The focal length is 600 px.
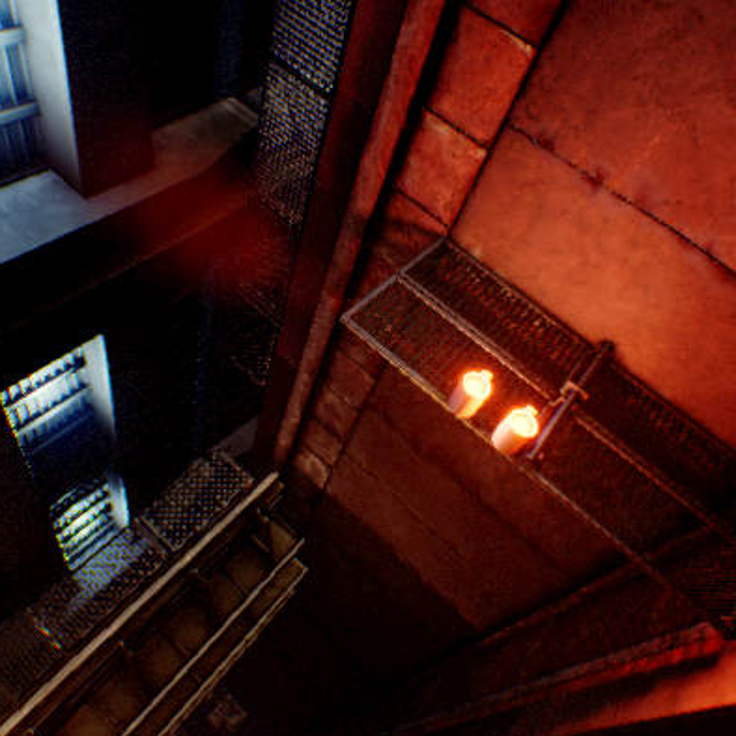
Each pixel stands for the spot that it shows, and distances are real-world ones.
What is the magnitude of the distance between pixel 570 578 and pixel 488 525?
5.13 feet

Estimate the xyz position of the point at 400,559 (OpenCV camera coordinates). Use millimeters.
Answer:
(758, 4285, 13837)

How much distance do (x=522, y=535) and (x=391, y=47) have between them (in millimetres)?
7894

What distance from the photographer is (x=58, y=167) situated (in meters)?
14.6

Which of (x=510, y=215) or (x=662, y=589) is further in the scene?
(x=662, y=589)

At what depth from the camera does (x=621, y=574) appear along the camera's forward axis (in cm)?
914

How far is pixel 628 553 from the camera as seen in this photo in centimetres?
579

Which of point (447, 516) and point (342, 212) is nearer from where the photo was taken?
point (342, 212)

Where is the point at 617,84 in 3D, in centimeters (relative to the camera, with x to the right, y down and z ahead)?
(234, -266, 539)

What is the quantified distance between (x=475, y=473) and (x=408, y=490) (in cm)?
203

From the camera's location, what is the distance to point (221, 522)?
14.0 m

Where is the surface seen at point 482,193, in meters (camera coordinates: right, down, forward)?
(1.38, -2.09, 6.97)

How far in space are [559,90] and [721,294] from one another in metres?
2.62

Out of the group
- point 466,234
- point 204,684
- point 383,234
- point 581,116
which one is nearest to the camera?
point 581,116

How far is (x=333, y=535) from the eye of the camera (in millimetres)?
15415

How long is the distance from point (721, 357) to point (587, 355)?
4.58ft

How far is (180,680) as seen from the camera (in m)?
14.2

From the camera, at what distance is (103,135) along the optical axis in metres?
13.8

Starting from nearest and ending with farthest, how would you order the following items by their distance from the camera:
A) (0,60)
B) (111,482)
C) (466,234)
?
(466,234) < (0,60) < (111,482)

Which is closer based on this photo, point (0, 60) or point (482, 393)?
point (482, 393)

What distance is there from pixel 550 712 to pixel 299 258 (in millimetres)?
7610

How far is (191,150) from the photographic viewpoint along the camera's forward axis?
16670 millimetres

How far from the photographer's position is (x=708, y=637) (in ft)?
20.1
